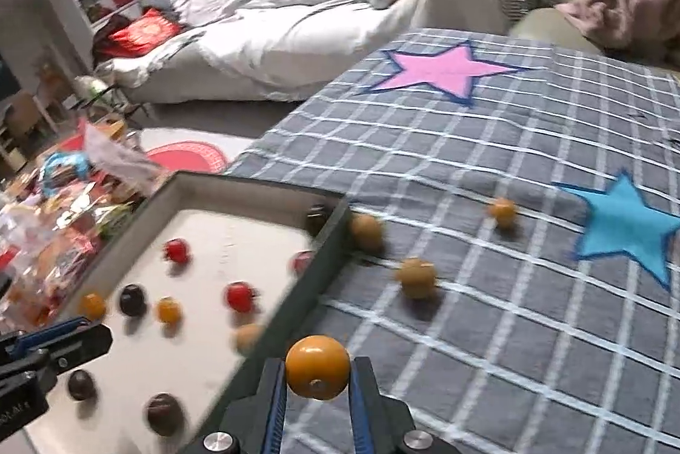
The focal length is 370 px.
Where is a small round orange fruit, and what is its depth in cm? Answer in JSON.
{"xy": [317, 366], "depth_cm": 11.8}
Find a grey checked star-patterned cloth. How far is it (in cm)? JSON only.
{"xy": [537, 348], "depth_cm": 18.7}
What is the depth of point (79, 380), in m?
0.24
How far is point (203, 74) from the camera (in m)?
1.58
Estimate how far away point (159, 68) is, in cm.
177.2
